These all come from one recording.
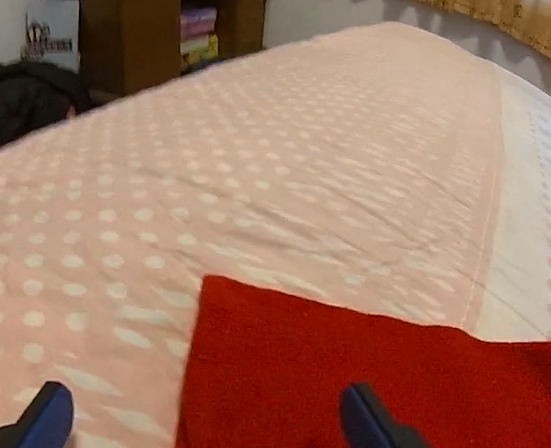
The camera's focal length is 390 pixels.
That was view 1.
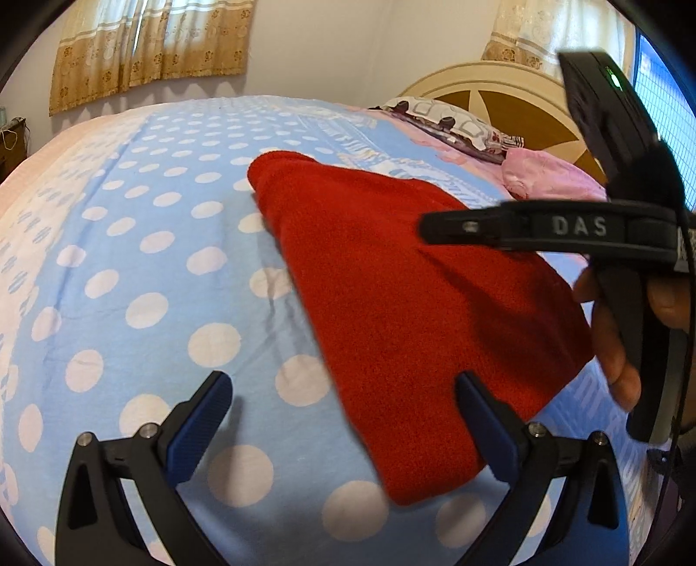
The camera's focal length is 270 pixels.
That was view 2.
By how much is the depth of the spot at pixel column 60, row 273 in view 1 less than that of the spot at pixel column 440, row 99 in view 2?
93.0 cm

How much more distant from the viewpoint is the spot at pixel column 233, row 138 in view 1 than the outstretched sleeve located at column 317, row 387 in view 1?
14.9 cm

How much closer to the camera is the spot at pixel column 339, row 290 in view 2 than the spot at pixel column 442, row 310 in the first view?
6.0 cm

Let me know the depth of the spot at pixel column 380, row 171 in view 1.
29.3 cm

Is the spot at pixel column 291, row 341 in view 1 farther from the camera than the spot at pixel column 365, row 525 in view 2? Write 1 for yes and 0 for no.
1

